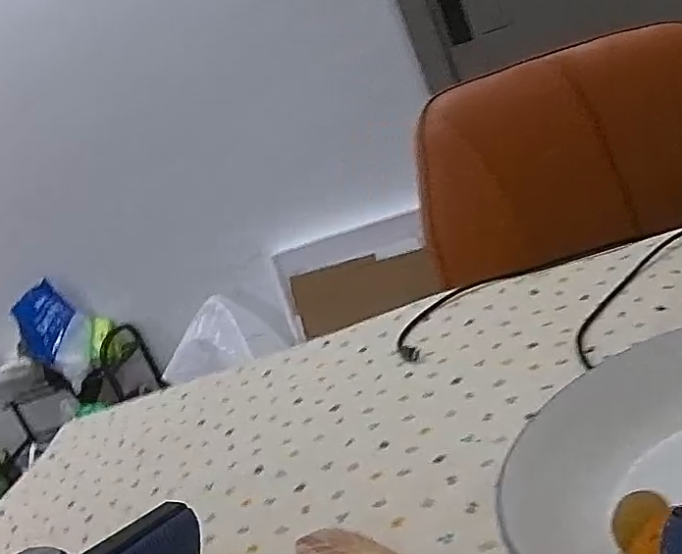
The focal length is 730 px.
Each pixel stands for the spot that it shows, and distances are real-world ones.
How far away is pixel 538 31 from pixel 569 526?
148.3 cm

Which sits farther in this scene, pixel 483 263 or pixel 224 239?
pixel 224 239

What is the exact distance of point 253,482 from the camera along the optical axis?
434 millimetres

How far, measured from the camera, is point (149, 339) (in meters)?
2.014

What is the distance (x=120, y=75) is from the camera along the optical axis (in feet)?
5.831

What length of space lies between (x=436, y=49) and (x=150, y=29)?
70.7cm

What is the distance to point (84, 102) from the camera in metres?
1.819

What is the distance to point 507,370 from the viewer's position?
17.37 inches

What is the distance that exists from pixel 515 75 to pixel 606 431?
496mm

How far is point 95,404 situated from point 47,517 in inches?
58.82

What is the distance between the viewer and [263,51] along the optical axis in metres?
1.694

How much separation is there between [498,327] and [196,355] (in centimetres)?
134.0

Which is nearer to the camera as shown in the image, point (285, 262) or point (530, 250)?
point (530, 250)

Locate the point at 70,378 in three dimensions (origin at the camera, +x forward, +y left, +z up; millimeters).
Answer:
(1863, 731, -260)

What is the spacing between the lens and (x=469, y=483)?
34.7 cm

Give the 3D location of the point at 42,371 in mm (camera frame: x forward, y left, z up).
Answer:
(1976, 863, -254)

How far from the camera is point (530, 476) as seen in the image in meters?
0.285

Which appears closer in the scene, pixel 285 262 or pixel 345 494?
pixel 345 494

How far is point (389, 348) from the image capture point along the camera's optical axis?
546 millimetres

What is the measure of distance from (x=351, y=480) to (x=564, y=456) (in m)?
0.137

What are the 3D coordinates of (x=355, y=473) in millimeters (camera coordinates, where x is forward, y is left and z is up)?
(398, -7, -109)

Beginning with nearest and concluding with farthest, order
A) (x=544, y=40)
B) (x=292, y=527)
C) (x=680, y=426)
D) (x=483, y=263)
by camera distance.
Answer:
(x=680, y=426) < (x=292, y=527) < (x=483, y=263) < (x=544, y=40)

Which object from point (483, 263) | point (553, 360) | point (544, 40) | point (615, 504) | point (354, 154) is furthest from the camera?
point (354, 154)
